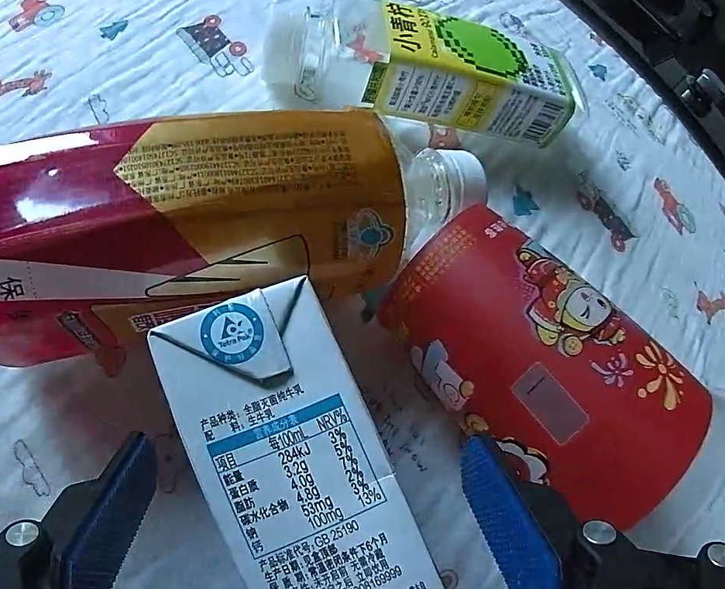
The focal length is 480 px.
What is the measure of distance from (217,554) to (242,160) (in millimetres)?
126

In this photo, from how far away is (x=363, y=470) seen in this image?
0.327 feet

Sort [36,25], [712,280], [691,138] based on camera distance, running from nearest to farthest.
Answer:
[36,25]
[712,280]
[691,138]

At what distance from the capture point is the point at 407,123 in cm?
22.7

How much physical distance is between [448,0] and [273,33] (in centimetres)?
17.8

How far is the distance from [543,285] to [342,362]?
2.57 inches

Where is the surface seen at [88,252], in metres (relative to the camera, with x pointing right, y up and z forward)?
(-0.066, 0.011, 0.102)

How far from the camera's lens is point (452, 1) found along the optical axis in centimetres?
29.4

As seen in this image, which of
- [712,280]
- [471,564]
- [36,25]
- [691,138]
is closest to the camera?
[471,564]

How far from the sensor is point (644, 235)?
0.824 ft

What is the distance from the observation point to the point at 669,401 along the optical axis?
11.4 centimetres

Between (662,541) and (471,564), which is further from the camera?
(471,564)

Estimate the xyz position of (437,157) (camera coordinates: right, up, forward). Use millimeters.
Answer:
(28, 49, 166)

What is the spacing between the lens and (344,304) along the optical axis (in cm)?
18.3

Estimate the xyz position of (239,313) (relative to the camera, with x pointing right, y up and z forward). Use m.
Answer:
(-0.028, -0.004, 0.105)

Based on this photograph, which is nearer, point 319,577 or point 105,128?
point 319,577

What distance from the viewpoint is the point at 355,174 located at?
129 millimetres

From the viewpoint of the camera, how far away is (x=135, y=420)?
0.147 m

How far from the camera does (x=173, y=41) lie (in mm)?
215

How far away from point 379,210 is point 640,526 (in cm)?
11.6

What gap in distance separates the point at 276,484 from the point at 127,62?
219 mm

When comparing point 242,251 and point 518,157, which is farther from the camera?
point 518,157

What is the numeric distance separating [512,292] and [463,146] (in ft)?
0.413
